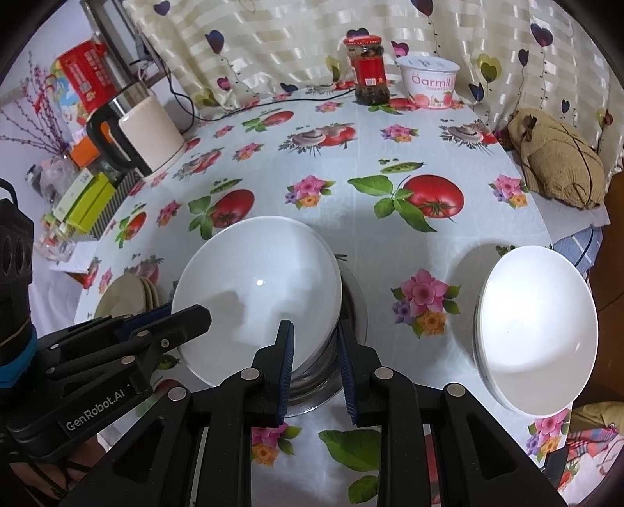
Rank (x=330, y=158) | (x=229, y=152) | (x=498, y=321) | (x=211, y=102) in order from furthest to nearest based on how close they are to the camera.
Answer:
1. (x=211, y=102)
2. (x=229, y=152)
3. (x=330, y=158)
4. (x=498, y=321)

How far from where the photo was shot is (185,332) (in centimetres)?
12.3

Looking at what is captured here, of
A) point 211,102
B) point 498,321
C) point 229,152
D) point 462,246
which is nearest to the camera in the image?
point 498,321

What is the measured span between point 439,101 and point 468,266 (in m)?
0.32

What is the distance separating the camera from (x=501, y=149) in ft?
0.73

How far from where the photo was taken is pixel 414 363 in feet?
0.50

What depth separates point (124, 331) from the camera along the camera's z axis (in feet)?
0.38

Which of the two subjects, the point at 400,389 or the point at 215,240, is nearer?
the point at 400,389

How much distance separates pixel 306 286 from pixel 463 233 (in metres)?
0.16

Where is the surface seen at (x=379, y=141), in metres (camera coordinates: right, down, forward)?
(0.094, -0.170, 0.290)

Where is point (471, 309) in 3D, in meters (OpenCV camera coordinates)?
(0.128, 0.035, 0.159)

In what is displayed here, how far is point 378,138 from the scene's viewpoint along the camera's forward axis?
29.4 centimetres

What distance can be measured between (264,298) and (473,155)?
0.30 metres

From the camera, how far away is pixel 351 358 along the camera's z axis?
0.09 meters

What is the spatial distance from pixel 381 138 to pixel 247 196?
0.664 ft

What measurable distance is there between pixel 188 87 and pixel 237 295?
1.890ft

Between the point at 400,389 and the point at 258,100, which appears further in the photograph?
the point at 258,100

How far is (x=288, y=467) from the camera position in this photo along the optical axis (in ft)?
0.44

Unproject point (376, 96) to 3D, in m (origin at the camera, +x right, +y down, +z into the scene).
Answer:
(0.116, -0.298, 0.335)

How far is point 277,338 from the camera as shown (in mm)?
100

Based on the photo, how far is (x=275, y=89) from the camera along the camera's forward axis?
0.47 metres

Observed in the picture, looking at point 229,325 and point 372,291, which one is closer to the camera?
point 229,325

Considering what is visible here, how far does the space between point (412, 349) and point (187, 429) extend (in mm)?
155
